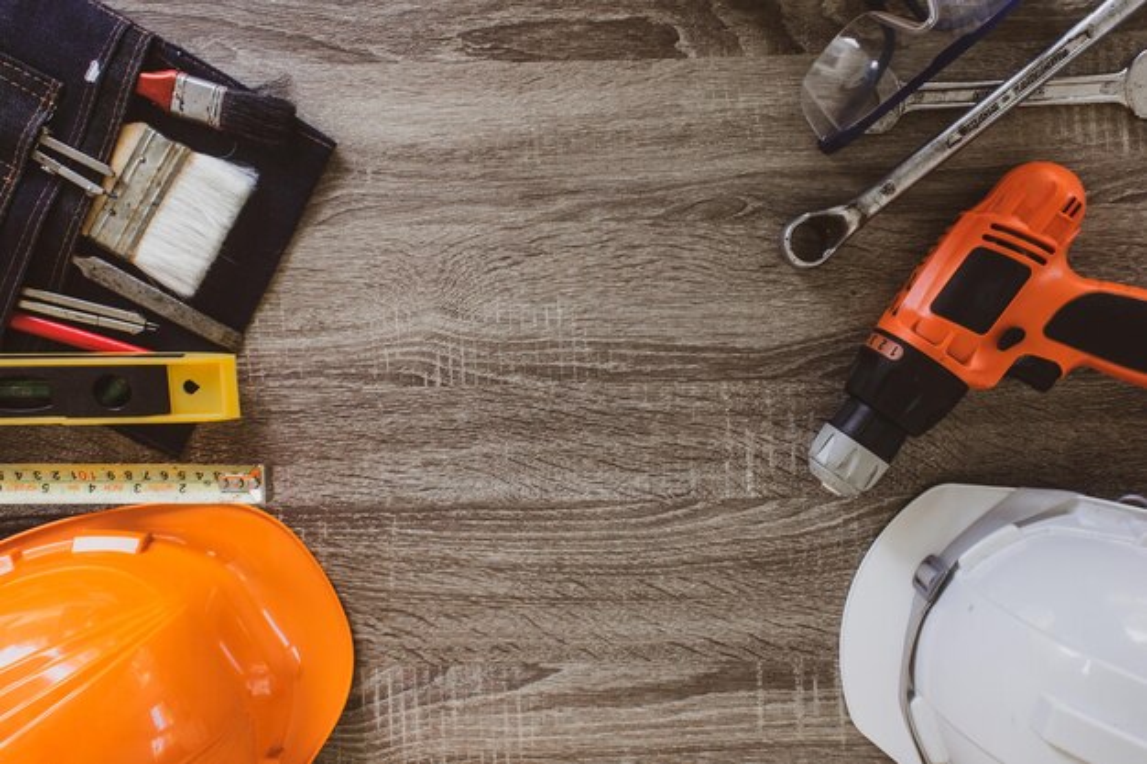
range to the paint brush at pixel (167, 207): 66.0 centimetres
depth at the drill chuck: 63.5 centimetres
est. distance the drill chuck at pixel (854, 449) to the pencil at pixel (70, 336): 41.1 centimetres
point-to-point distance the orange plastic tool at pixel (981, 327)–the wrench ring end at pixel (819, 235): 10.2 centimetres
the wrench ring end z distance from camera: 67.5 centimetres
